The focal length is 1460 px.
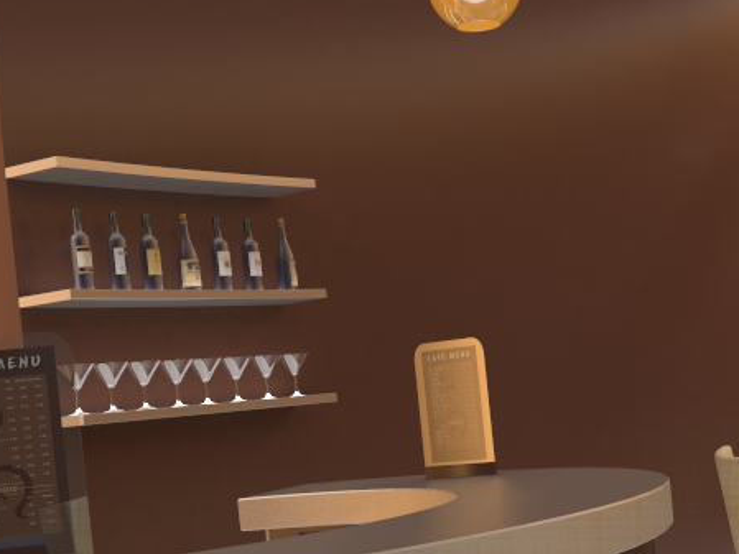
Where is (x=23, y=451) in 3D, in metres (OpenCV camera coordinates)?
(-0.56, 0.29, 2.45)

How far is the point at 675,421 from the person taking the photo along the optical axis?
24.2 feet

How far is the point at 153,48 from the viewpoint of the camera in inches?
230

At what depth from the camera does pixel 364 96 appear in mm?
6597

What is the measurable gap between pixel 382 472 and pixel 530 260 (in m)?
1.36

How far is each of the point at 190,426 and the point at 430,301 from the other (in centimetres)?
144

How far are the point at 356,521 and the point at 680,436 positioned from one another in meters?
3.52

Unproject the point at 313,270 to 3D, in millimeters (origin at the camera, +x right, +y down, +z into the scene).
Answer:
(-231, -25, 6281)

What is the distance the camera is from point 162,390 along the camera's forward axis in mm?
5634

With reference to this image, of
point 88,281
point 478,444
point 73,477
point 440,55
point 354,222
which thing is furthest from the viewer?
point 440,55

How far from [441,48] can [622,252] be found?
4.56 feet

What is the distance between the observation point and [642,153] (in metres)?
7.48

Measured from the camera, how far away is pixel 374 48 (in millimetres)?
6669

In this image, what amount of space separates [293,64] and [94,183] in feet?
4.08

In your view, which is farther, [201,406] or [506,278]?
[506,278]

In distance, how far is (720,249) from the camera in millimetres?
7631

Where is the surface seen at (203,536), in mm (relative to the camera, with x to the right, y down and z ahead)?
(-636, 1002, 5678)

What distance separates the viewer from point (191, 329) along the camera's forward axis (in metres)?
5.79

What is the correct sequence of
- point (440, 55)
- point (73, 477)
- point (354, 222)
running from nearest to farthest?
point (73, 477) < point (354, 222) < point (440, 55)

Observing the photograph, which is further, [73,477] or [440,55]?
[440,55]

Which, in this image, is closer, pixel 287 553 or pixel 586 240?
pixel 287 553

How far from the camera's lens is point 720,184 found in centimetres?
768

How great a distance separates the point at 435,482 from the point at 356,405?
2122 millimetres
